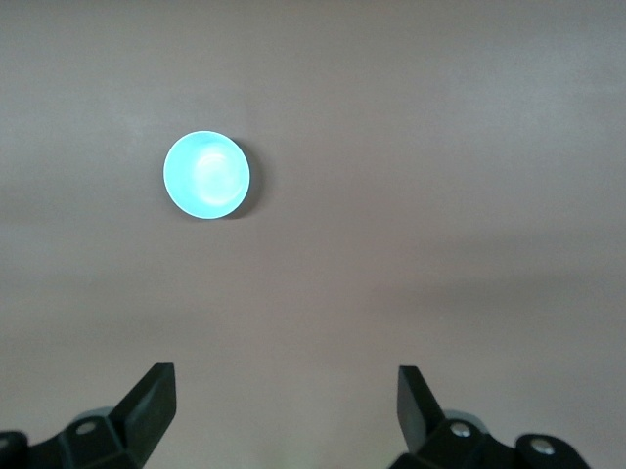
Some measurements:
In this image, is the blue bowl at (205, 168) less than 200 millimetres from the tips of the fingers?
No.
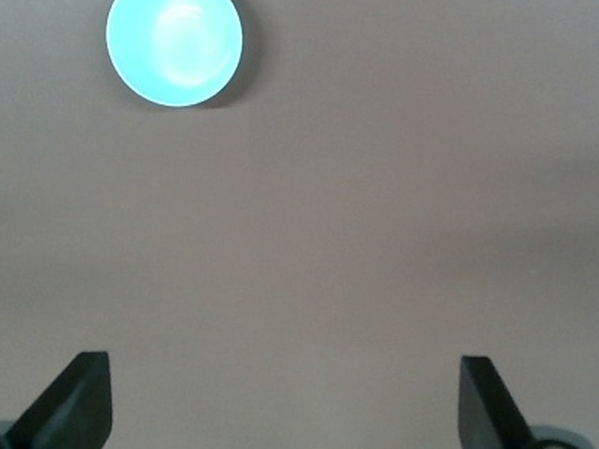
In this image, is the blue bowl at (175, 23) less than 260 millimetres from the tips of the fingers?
No.
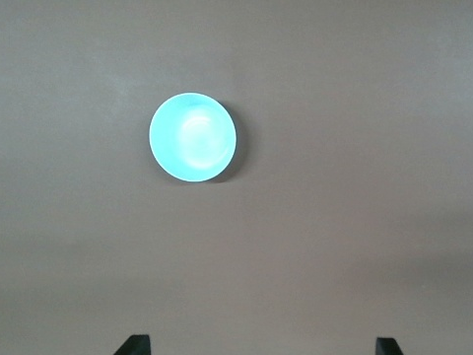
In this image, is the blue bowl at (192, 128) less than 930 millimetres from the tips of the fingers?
Yes.
